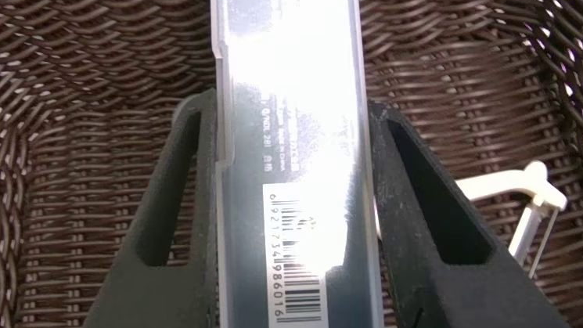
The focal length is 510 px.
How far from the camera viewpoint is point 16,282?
210mm

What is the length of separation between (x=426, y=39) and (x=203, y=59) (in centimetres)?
9.7

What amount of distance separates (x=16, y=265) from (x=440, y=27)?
0.21m

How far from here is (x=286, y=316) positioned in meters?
0.15

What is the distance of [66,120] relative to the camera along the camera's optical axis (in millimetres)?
236

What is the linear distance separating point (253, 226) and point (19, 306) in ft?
0.41

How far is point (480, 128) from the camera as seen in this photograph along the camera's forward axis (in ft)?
0.69

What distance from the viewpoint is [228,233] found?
0.15 m

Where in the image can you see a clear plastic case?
(289, 78)

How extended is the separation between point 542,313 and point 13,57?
21.1 cm

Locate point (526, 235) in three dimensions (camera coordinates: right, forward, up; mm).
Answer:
(85, 193, -25)

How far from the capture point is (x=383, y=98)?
0.22 m

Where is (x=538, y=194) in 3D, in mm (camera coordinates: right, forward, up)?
(88, 189, -11)

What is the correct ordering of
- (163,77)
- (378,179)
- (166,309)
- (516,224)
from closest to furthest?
(166,309) < (378,179) < (516,224) < (163,77)

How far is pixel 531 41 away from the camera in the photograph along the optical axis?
0.21 meters

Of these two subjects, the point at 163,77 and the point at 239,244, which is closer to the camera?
the point at 239,244

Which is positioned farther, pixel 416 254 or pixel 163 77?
pixel 163 77

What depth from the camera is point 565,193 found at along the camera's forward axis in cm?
19.6
